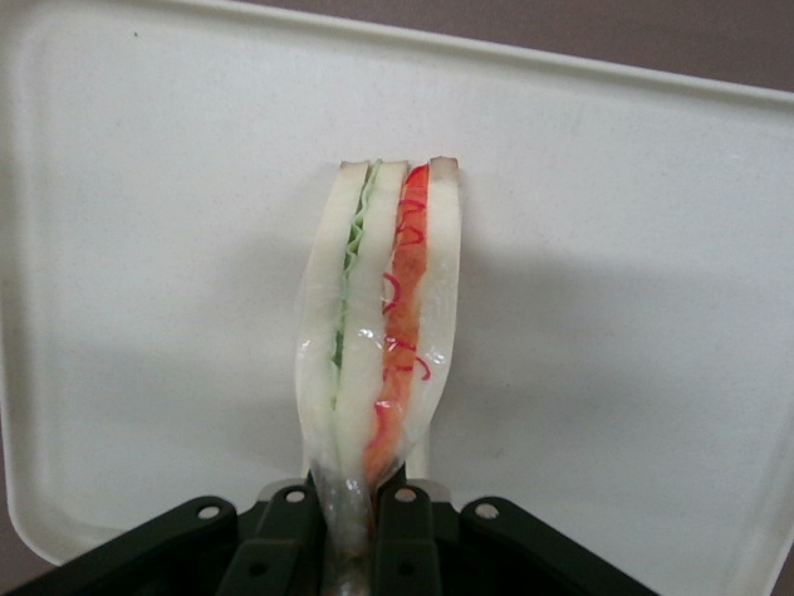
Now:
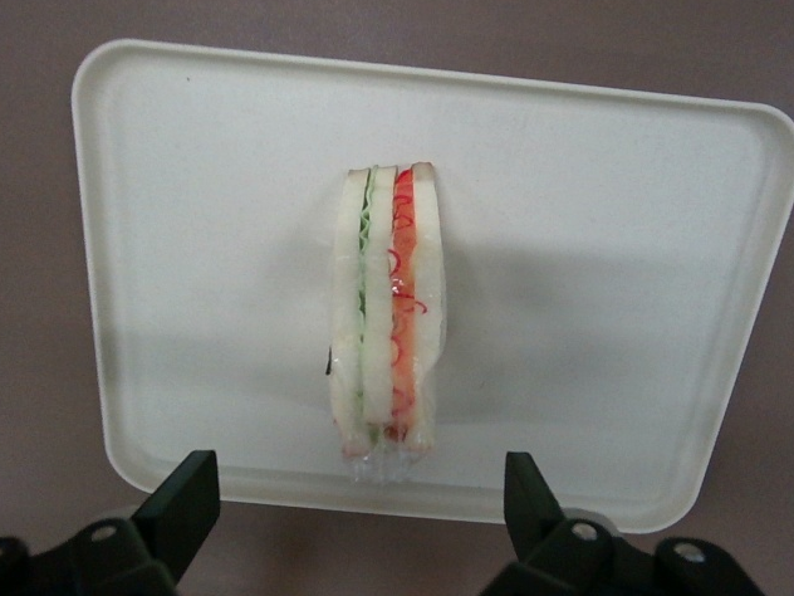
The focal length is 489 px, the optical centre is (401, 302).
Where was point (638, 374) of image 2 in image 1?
[699, 447]
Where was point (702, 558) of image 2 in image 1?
on the gripper
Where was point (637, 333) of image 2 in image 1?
[702, 397]
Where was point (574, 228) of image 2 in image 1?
[632, 259]
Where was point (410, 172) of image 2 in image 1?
[425, 170]
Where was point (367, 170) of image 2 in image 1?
[366, 164]
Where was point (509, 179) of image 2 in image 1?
[552, 190]
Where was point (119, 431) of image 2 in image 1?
[29, 487]
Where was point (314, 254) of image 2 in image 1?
[293, 274]
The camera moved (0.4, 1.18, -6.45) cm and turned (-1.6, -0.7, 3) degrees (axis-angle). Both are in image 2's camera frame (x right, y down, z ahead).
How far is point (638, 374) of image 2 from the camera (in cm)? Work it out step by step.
In image 1: (699, 447)
Lens distortion: small
With the camera's turn undone = (699, 447) rotated by (1.6, 0.7, -3) degrees = (712, 417)
Parallax in x = 712 - 638 = 74 px
Pixels from centre = 712 - 401 = 311 px
Depth = (focal length * move right - pixels from centre * move ahead) / parallax = (489 * 0.4 - 311 * (-6.45)) / 74 = (195.6 - (-2005.95)) / 74 = 2201.55 / 74 = 29.8 cm
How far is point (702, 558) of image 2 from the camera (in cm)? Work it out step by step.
In image 1: it moves with the camera, so can't triangulate
Estimated depth: about 9.2 cm
